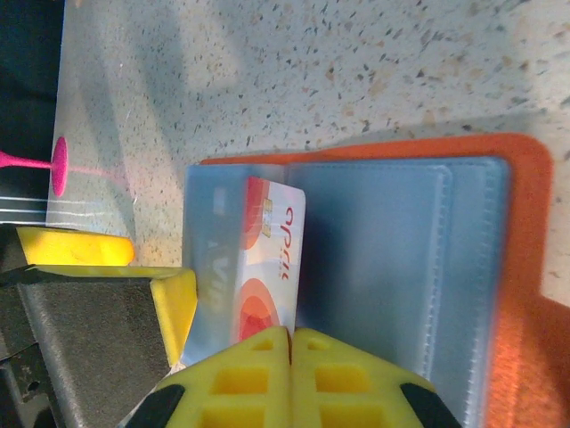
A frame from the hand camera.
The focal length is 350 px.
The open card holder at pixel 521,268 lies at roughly 7 cm from the camera.
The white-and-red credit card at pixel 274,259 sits 10 cm from the camera.
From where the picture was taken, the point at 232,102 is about 16 cm away.
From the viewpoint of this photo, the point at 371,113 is 10 cm away.
